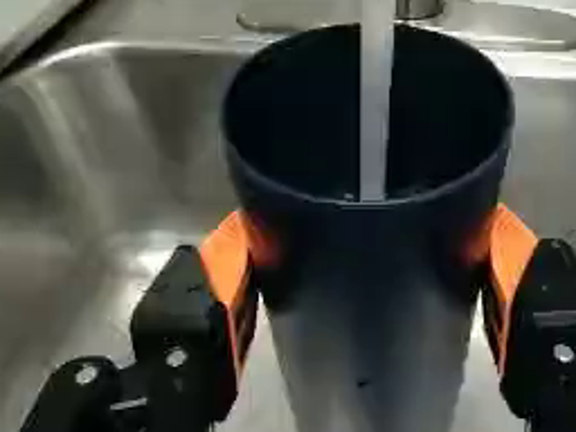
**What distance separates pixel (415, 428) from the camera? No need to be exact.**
About 18 cm.

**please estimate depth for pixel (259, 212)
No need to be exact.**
About 13 cm.

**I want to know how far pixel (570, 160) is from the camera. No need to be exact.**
About 37 cm.

